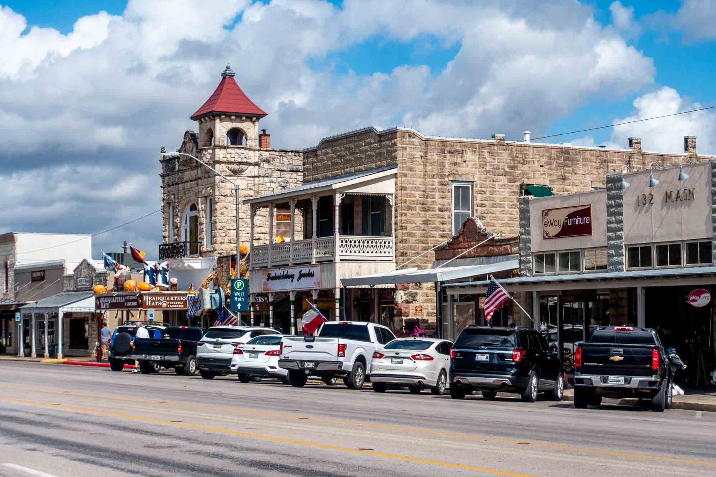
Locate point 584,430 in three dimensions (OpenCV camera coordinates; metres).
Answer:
(3.49, 2.97, 15.76)

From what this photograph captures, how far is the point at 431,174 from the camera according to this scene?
127 feet

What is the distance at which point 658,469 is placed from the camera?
1121cm

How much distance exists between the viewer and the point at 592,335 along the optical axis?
21.6 m

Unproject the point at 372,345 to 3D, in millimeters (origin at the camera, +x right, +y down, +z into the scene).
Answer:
(399, 2883, 27473)

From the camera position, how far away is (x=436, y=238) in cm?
3888

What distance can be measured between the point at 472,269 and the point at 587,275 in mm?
5319

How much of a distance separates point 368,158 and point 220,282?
10.9m

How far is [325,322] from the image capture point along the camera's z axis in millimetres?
27784

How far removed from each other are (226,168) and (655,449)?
121 ft

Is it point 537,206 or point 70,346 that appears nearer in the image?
point 537,206

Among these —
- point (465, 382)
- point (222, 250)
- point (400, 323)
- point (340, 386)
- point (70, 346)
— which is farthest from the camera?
point (70, 346)

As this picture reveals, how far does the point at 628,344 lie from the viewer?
20851mm

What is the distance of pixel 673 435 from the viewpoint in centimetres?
1525

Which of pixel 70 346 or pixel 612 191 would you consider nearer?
pixel 612 191

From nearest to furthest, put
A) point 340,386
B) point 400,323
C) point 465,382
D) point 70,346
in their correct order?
1. point 465,382
2. point 340,386
3. point 400,323
4. point 70,346

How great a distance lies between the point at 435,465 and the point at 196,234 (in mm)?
39746

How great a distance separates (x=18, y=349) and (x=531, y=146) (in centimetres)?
3710

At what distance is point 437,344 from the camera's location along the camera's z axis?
25662 mm

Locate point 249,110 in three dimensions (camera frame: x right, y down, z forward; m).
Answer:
(-5.22, -6.12, 48.99)

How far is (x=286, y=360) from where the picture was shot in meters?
27.2

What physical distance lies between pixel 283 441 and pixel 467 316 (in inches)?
896

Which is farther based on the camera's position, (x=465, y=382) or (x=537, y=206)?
(x=537, y=206)
